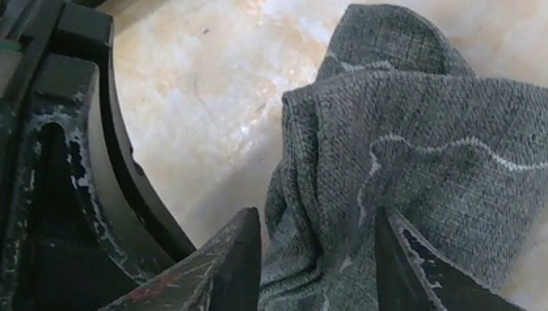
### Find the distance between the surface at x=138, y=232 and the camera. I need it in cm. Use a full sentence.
From the viewpoint of this photo, the surface at x=138, y=232 is 14.5 cm away.

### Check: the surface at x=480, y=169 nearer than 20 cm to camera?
Yes.

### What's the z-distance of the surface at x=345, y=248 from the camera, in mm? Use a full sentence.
The surface at x=345, y=248 sits 175 mm from the camera.

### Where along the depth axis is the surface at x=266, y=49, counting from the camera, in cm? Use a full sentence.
The surface at x=266, y=49 has a depth from the camera of 21.9 cm.

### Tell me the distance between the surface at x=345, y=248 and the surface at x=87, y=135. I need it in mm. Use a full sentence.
The 3D distance between the surface at x=345, y=248 and the surface at x=87, y=135 comes to 91 mm.

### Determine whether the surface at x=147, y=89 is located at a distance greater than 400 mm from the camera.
No.

